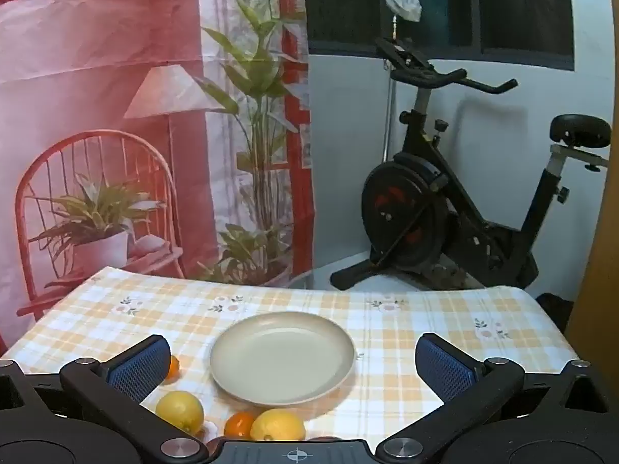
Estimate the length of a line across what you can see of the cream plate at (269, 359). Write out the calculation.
True size: about 19.4 cm
Edges: (209, 359), (354, 359)
Size in pixels = 354 - 209 = 145 px
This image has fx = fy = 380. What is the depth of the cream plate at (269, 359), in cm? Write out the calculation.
Depth = focal length * true size / size in pixels = 380 * 19.4 / 145 = 50.8 cm
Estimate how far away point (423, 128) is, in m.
1.339
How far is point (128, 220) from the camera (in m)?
0.842
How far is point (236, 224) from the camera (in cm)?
108.3
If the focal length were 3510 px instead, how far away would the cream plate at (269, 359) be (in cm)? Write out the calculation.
Depth = focal length * true size / size in pixels = 3510 * 19.4 / 145 = 469.6 cm
